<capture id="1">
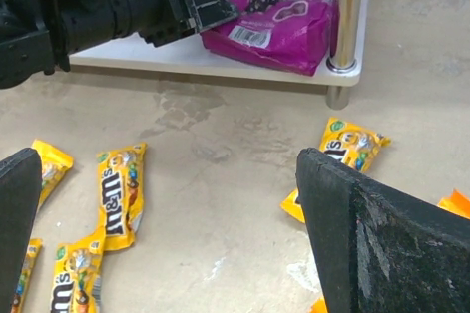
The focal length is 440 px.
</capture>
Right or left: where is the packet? Left
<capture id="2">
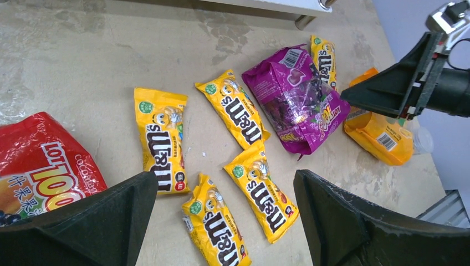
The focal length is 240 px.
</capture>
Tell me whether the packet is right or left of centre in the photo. Left
